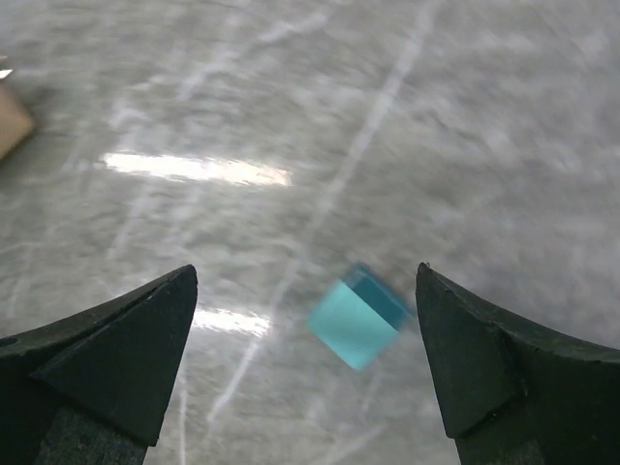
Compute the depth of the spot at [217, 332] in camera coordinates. 23.4 centimetres.
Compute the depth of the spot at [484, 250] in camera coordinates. 22.2 centimetres.
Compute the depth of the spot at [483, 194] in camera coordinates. 22.2 centimetres.
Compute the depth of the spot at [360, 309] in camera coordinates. 20.1 centimetres.
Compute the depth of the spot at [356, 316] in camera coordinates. 20.1 centimetres.
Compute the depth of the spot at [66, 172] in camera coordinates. 24.2 centimetres.
